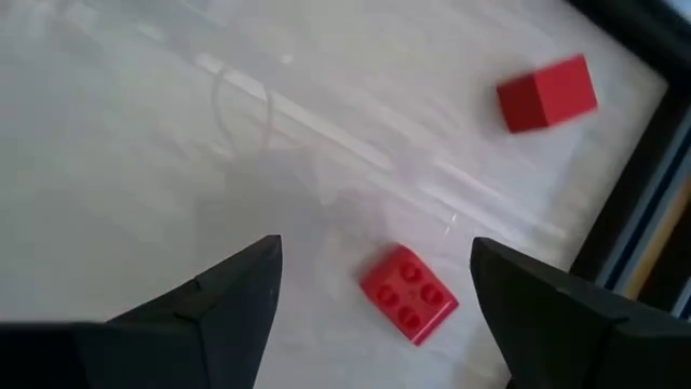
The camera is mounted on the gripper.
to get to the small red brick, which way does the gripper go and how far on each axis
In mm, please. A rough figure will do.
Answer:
Move the gripper 23 mm right, 55 mm down and 53 mm forward.
